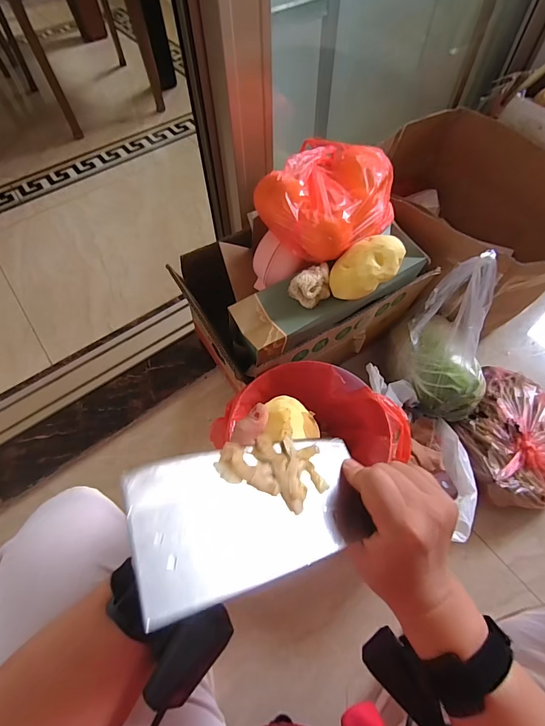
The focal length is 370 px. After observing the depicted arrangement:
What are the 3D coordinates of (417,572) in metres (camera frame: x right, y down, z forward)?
(0.106, 0.154, 0.271)

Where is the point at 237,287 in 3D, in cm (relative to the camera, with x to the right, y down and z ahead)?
(-6.2, -13.4, 65.8)

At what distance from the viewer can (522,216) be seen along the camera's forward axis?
894 mm

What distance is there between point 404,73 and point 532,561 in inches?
51.63

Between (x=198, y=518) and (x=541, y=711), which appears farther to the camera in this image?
(x=541, y=711)

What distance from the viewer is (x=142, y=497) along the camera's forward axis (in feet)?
0.697

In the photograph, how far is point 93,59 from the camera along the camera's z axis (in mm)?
1850

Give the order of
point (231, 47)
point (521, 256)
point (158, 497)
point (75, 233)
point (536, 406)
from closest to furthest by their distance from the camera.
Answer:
1. point (158, 497)
2. point (231, 47)
3. point (536, 406)
4. point (521, 256)
5. point (75, 233)

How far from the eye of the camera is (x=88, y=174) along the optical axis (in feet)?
4.366

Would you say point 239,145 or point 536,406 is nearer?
point 239,145

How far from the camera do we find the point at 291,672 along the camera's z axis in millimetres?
649

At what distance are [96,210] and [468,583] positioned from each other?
1392 millimetres

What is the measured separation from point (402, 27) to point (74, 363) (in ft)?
4.186

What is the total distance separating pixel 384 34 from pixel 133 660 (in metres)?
1.465

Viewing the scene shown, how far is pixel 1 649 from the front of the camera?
0.308m

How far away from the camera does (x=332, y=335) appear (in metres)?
0.665

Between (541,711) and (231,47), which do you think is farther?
(231,47)

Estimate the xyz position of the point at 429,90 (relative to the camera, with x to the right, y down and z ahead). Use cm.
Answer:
(46.4, -80.8, 109.4)

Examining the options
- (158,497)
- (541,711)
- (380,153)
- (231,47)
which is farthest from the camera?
(380,153)

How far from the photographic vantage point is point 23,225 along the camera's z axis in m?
1.179

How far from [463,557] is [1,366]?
111.6 centimetres

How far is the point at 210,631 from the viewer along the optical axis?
273mm

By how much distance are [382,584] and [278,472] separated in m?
0.121
